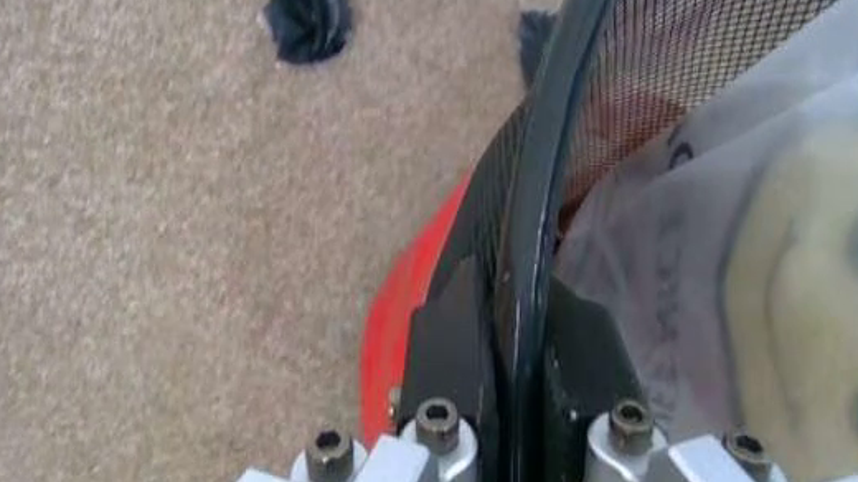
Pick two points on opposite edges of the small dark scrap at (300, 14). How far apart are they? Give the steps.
Physical size ~ 5.8 cm
Opposite edges: (264, 14), (350, 14)
Size in pixels = 350 - 264 = 86 px
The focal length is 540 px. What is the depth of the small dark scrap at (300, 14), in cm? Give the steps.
Distance from the camera = focal length * physical size / size in pixels = 540 * 5.8 / 86 = 36.4 cm
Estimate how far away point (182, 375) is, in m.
0.316
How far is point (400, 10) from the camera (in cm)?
39.4
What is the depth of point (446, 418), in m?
0.091
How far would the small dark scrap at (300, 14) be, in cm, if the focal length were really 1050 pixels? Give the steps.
Distance from the camera = focal length * physical size / size in pixels = 1050 * 5.8 / 86 = 70.8 cm
